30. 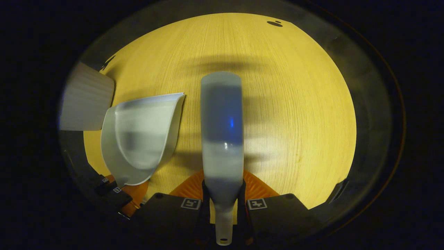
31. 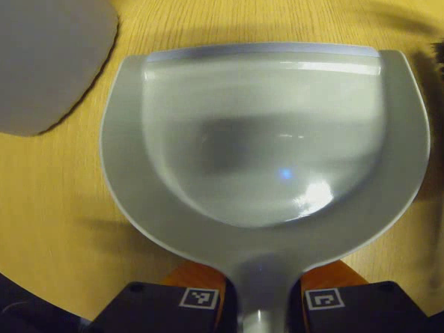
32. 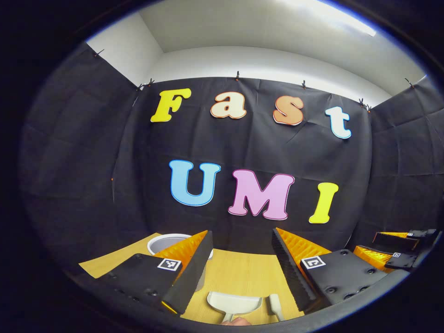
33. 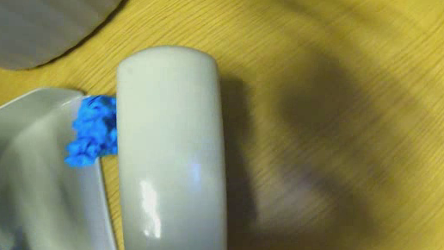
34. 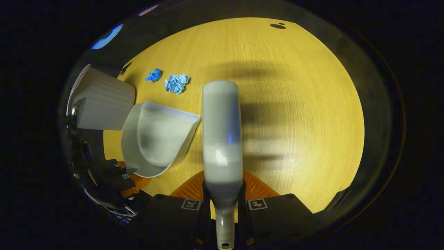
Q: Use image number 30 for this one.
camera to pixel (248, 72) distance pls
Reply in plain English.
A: About 15 cm from the camera.
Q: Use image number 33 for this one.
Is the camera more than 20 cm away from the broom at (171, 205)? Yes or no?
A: No
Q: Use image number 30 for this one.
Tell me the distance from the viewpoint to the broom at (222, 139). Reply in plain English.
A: 9 cm.
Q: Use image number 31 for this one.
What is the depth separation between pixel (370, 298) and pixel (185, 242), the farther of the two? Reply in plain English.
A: Pixel (185, 242) is 6 cm farther back.
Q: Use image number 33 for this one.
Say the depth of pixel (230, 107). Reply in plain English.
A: Close to 17 cm.
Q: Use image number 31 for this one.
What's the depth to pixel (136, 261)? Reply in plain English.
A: It's 17 cm away.
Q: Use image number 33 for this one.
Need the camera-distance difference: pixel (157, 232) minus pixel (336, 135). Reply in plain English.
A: Looks like -7 cm.
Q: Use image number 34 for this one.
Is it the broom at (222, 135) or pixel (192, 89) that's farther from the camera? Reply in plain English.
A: Pixel (192, 89) is farther.
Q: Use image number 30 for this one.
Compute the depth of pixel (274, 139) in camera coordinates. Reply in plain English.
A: Roughly 14 cm from the viewpoint.
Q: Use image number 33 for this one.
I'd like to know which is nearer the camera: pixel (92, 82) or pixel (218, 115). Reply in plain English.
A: That would be pixel (218, 115).
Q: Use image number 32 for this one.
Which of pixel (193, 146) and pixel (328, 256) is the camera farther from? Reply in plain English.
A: Pixel (193, 146) is farther.
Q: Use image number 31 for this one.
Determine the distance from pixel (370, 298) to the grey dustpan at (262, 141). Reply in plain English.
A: About 12 cm apart.
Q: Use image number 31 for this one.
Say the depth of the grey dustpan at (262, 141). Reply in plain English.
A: It's about 15 cm away.
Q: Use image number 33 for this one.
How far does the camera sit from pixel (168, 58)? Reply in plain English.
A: It's 9 cm away.
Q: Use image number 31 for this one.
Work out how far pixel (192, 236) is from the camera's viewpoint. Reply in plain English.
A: Approximately 13 cm.
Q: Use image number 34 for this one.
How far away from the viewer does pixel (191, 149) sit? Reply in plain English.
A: It's 20 cm away.
